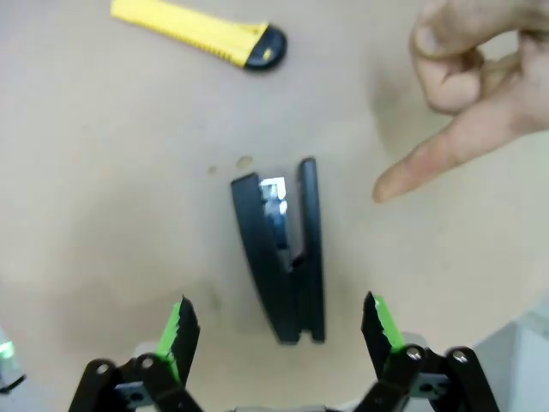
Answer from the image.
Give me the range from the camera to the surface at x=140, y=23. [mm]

187 millimetres.

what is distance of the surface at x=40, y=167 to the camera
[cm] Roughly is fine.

20 centimetres or so.

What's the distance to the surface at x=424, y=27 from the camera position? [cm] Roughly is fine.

Roughly 11 centimetres from the viewpoint.

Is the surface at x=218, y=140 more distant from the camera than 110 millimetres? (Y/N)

Y

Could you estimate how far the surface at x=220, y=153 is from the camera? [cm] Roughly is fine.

Depth: 21 centimetres.

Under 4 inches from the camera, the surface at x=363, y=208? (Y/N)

N

